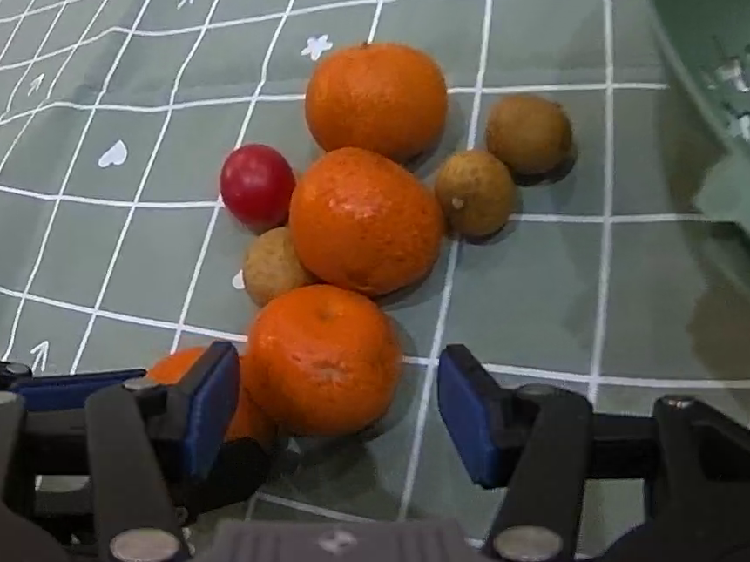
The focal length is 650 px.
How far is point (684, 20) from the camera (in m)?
0.160
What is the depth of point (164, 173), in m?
0.269
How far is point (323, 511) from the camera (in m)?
0.175
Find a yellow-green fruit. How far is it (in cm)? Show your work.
Pixel: (476, 192)
Opposite edges: (458, 152), (494, 233)
Size in the image = sqrt((494 - 458)^2 + (233 - 152)^2) = 89 px
Physical size: about 2.6 cm
Depth = focal length * physical size / size in the image = 650 * 2.6 / 89 = 19.0 cm
